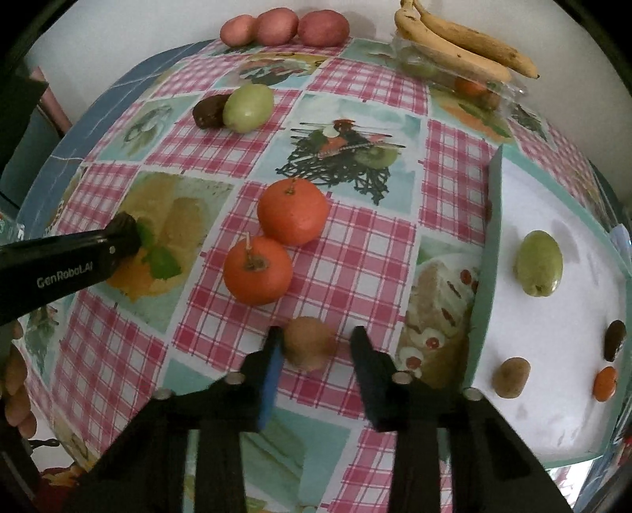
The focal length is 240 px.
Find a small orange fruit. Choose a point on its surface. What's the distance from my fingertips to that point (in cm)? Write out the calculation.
Where the fingertips would meet: pixel (316, 337), depth ~ 12.9 cm
Small orange fruit: pixel (292, 210), depth ~ 12.0 cm
Ahead = object depth - fingertip depth = 12.0 - 12.9 = -0.9 cm
Right of the fingertips ~ -1.2 cm
Down from the fingertips ~ -6.7 cm
Total distance = sqrt(ahead**2 + right**2 + down**2) = sqrt((-0.9)**2 + (-1.2)**2 + (-6.7)**2) = 6.9 cm
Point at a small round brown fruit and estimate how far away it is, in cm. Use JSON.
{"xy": [308, 339], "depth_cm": 10.7}
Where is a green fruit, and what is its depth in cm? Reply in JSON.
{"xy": [249, 107], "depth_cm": 15.5}
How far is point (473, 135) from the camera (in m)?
0.175
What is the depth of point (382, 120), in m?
0.182
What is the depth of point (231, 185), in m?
0.165
